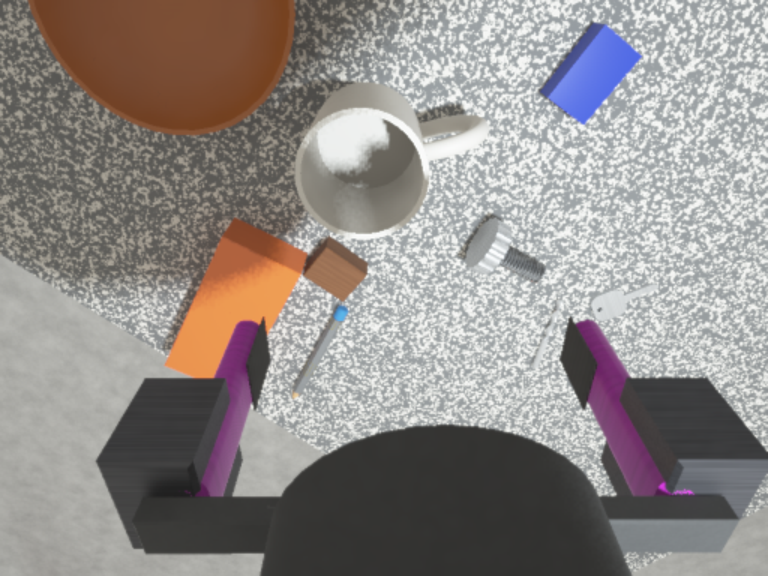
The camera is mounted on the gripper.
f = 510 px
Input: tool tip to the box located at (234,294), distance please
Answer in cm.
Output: Approx. 23.0 cm
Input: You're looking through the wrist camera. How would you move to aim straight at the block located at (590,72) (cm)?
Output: Right by 10.9 cm; up by 4.5 cm
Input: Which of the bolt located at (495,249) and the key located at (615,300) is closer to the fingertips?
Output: The bolt
